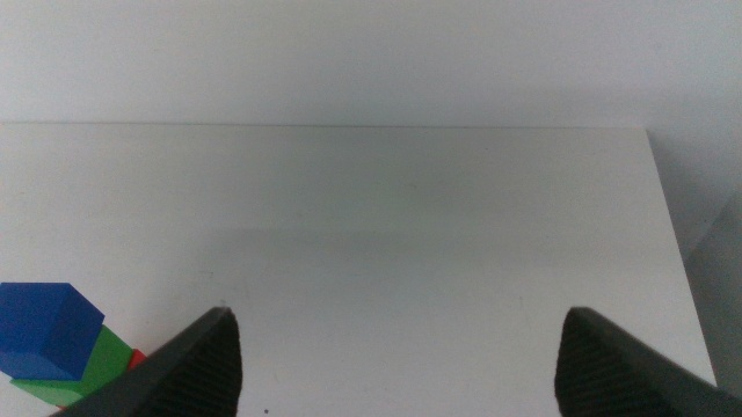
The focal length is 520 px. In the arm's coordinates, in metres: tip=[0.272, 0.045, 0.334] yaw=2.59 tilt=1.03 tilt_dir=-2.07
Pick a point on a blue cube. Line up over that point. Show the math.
Blue cube: at (50, 319)
Spot straight below the gripper: below the picture
Offset right in the picture ≈ -0.234 m
Offset up in the picture ≈ 0.107 m
Picture right, in the arm's axes = (cos(yaw), sin(yaw)) = (cos(2.59), sin(2.59)) = (-0.852, 0.524)
Picture up, in the arm's axes = (-sin(yaw), cos(yaw)) = (-0.524, -0.852)
Move = offset right × picture right + offset up × picture up = -0.234 × (-0.852, 0.524) + 0.107 × (-0.524, -0.852) = (0.143, -0.214) m
New position = tip + move = (0.272, 0.045) + (0.143, -0.214) = (0.415, -0.169) m
Length of the move = √(0.143² + (-0.214)²) = 0.257 m
Lined up before moving (within 0.02 m)? 0.257 ≥ 0.02, so no
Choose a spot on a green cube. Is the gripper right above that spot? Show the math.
Green cube: at (60, 393)
Spot straight below the gripper: below the picture
Offset right in the picture ≈ -0.253 m
Offset up in the picture ≈ 0.081 m
Picture right, in the arm's axes = (cos(yaw), sin(yaw)) = (cos(2.59), sin(2.59)) = (-0.852, 0.524)
Picture up, in the arm's axes = (-sin(yaw), cos(yaw)) = (-0.524, -0.852)
Move = offset right × picture right + offset up × picture up = -0.253 × (-0.852, 0.524) + 0.081 × (-0.524, -0.852) = (0.173, -0.202) m
New position = tip + move = (0.272, 0.045) + (0.173, -0.202) = (0.445, -0.157) m
Length of the move = √(0.173² + (-0.202)²) = 0.266 m
Lined up (within 0.02 m)? 0.266 ≥ 0.02, so no
